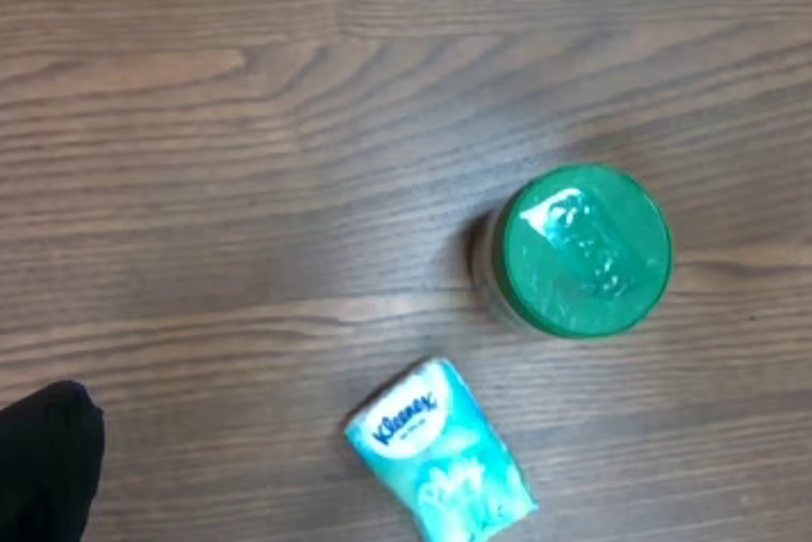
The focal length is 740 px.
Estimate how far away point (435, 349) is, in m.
0.341
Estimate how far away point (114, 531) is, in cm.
30.7
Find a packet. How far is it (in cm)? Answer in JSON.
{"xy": [426, 442], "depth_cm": 30.1}
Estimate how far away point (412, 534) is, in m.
0.324
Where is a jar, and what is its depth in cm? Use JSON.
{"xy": [572, 244], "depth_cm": 27.2}
